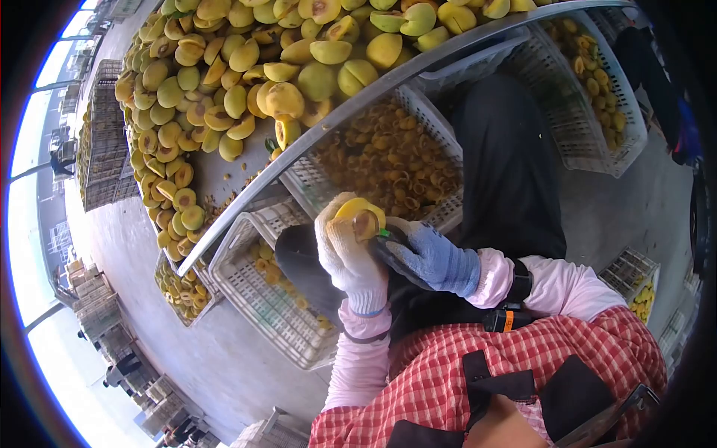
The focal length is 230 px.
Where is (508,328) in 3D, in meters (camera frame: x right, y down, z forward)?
(0.185, 0.132, 0.220)

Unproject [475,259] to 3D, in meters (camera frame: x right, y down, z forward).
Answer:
(0.138, 0.045, 0.247)

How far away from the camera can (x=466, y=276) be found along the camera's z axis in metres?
0.239

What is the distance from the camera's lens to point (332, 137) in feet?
2.385

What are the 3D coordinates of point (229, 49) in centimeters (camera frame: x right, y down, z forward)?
(-22.4, -29.6, 26.2)

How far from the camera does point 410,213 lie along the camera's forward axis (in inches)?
26.15

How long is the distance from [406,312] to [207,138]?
0.495 m

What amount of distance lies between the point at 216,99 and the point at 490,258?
21.11 inches

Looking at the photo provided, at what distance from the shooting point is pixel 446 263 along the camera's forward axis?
23.5 centimetres

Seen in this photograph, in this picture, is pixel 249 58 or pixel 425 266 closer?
pixel 425 266

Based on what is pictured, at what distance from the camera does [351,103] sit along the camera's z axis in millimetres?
280

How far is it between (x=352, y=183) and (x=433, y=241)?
482 mm

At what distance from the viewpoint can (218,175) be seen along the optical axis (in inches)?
16.33

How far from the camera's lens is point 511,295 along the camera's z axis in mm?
228

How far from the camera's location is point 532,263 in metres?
0.240

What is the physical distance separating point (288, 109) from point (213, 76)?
19.2 cm

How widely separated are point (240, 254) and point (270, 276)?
5.90 inches

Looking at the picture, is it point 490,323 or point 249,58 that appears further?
point 249,58

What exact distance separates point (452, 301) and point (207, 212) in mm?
509

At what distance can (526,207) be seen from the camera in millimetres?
243
